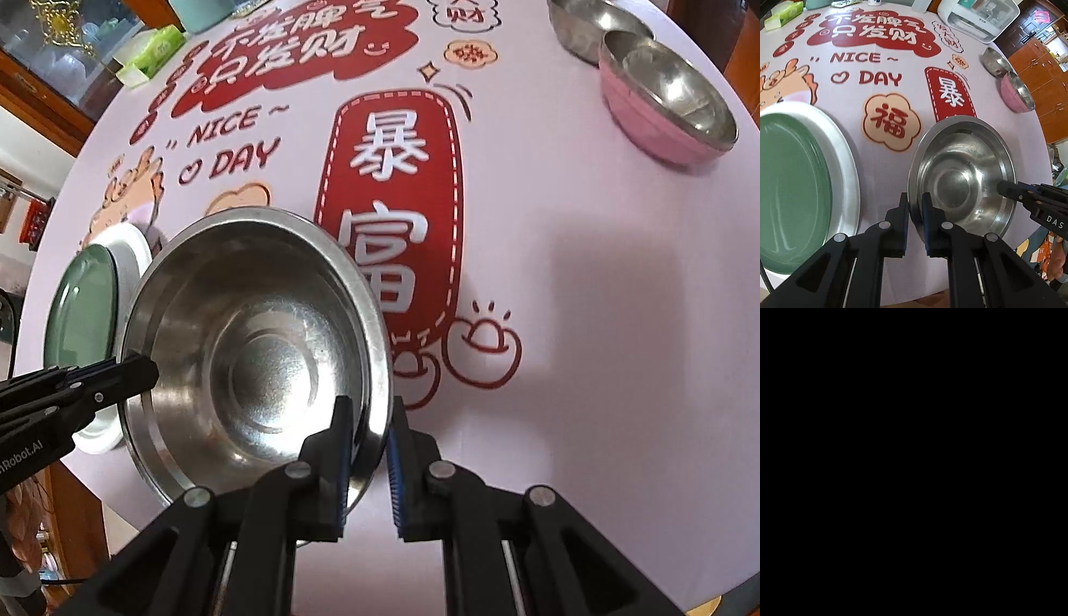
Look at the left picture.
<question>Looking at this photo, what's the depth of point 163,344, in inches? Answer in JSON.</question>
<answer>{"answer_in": 6.2}</answer>
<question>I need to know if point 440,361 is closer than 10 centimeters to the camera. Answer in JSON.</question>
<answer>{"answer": false}</answer>
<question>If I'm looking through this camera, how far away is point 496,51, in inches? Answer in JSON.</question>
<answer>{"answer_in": 8.9}</answer>
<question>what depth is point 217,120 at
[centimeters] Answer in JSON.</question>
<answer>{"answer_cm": 28.0}</answer>
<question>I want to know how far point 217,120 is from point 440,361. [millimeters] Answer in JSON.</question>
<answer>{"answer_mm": 327}</answer>
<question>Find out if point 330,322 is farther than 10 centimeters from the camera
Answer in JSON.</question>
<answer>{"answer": true}</answer>
